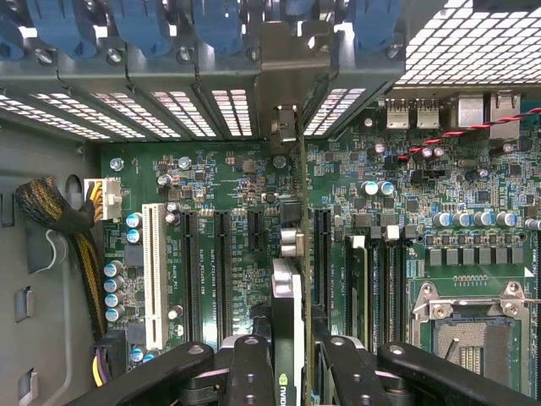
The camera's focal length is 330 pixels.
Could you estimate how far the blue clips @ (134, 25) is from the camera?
around 8.5 centimetres
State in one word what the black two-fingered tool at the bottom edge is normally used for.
Gripping
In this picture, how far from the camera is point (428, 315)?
around 20.9 centimetres
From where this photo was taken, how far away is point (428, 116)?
around 19.3 centimetres
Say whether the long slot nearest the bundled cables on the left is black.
No, it's white.
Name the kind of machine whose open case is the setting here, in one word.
Computer
